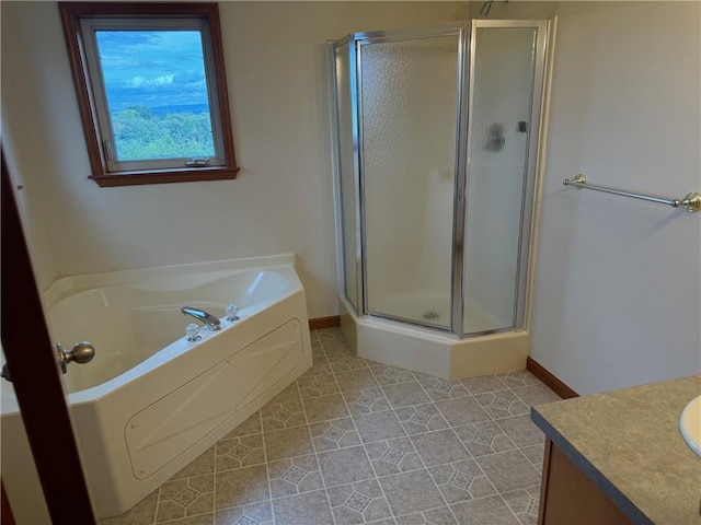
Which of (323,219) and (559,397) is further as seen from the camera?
(323,219)

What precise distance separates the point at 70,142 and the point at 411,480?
2417mm

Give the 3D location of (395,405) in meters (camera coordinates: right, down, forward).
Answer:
(0.23, 0.72, 2.37)

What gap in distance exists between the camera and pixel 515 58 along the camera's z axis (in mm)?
2268

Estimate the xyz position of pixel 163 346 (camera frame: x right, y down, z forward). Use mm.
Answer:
(-1089, 489, 2744)

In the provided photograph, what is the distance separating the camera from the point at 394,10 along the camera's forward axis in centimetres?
277

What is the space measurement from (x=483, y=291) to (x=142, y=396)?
70.8 inches

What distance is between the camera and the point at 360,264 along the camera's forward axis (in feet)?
9.20

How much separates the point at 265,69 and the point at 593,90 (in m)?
1.71

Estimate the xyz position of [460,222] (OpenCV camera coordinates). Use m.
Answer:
(0.57, -0.21, 2.43)

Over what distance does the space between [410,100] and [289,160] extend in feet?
2.61

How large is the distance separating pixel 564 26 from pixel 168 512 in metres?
2.57

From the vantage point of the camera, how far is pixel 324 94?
2.79 meters

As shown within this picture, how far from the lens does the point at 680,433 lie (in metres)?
0.90

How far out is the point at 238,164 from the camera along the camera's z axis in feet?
9.18

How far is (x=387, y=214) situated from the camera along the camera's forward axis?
2.90m

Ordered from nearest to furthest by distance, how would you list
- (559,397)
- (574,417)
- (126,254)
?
1. (574,417)
2. (559,397)
3. (126,254)

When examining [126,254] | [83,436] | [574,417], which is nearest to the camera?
[574,417]

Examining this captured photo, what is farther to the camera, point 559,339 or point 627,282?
point 559,339

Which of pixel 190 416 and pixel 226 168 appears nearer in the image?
pixel 190 416

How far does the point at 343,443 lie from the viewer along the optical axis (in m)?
2.11

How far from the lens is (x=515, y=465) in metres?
1.93

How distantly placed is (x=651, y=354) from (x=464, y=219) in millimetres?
1014
